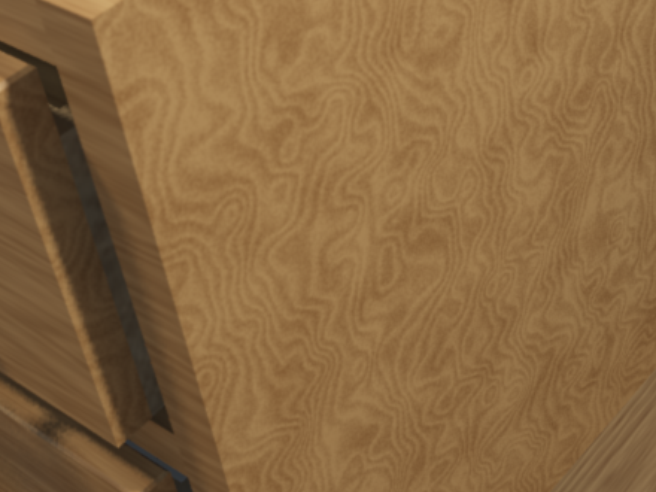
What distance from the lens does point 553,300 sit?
0.47 m

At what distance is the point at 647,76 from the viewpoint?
0.46 meters

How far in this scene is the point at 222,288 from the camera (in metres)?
0.34

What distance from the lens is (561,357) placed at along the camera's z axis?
49.1 cm

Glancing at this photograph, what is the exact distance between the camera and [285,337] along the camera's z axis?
0.36m

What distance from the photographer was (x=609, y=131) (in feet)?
1.50

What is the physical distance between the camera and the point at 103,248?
0.34 m

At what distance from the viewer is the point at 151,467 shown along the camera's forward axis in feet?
1.28

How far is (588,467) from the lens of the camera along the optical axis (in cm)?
53.1
